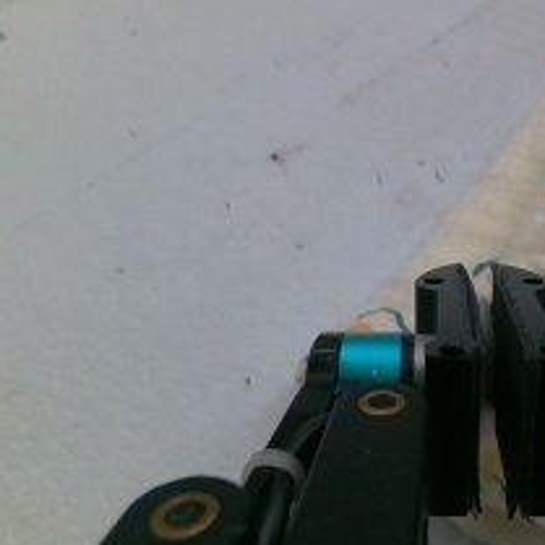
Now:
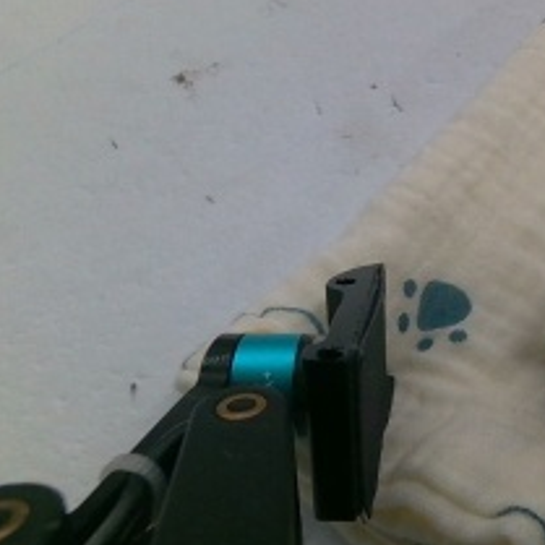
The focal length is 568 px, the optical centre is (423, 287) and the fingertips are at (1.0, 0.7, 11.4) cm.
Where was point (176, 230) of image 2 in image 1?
[274, 269]
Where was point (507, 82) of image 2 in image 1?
[514, 151]
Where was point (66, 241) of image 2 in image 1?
[195, 275]
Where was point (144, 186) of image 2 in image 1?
[250, 237]
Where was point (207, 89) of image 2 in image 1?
[295, 165]
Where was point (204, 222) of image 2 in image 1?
[295, 264]
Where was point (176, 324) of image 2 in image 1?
[276, 336]
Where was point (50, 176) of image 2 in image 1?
[182, 228]
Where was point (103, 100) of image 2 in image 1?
[217, 173]
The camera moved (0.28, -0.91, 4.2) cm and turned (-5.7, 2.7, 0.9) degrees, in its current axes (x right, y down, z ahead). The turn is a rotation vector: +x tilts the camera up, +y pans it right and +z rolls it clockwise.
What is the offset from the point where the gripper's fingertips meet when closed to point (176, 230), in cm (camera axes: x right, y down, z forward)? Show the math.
Same point in image 1: (274, 269)
Lens distortion: small
Without the rotation = (274, 269) rotated by (5.7, -2.7, -0.9) degrees = (243, 214)
Parallax in x = 243 − 176 = 67 px
Pixels from centre = 243 − 423 = -180 px
Depth = (focal length × move right − pixels from centre × move ahead) ÷ parallax = (568 × 0.28 − (-180) × 4.2) ÷ 67 = (159.04 − (-756)) ÷ 67 = 915.04 ÷ 67 = 13.7 cm
Right of the camera = (x − centre x) × depth ÷ focal length = (176 − 423) × 13.7 ÷ 568 = -6.0 cm
Down from the camera = (y − centre y) × depth ÷ focal length = (230 − 287) × 13.7 ÷ 568 = -1.4 cm
From the fingertips = (right, down, depth) − fingertips = (-6.0, -1.4, 13.7) − (1.0, 0.7, 11.4) = (-7.0, -2.1, 2.3) cm
Between the fingers? no
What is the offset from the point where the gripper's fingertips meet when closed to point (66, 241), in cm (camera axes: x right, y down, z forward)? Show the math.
Same point in image 1: (195, 275)
Lens distortion: small
Without the rotation = (195, 275) rotated by (5.7, -2.7, -0.9) degrees = (161, 221)
Parallax in x = 161 − 66 = 95 px
Pixels from centre = 161 − 423 = -262 px
Depth = (focal length × move right − pixels from centre × move ahead) ÷ parallax = (568 × 0.28 − (-262) × 4.2) ÷ 95 = (159.04 − (-1100.4)) ÷ 95 = 1259.44 ÷ 95 = 13.3 cm
Right of the camera = (x − centre x) × depth ÷ focal length = (66 − 423) × 13.3 ÷ 568 = -8.4 cm
Down from the camera = (y − centre y) × depth ÷ focal length = (241 − 287) × 13.3 ÷ 568 = -1.1 cm
From the fingertips = (right, down, depth) − fingertips = (-8.4, -1.1, 13.3) − (1.0, 0.7, 11.4) = (-9.4, -1.8, 1.9) cm
Between the fingers? no
